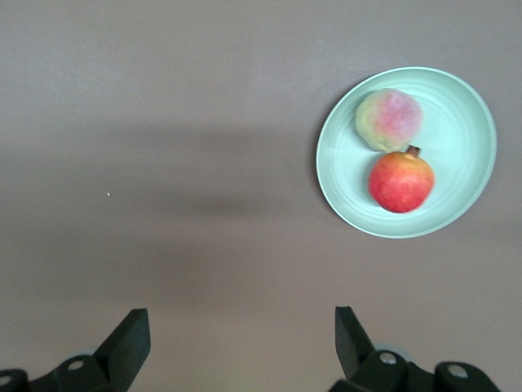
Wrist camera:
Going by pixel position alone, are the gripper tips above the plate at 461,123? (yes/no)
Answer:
No.
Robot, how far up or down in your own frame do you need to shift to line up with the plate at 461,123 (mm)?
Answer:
Jog 126 mm up.
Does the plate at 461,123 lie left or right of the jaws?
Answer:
That's right.
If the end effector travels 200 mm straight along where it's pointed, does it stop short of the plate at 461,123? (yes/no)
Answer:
yes
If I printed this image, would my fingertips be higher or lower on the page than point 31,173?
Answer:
The fingertips are lower in the image.
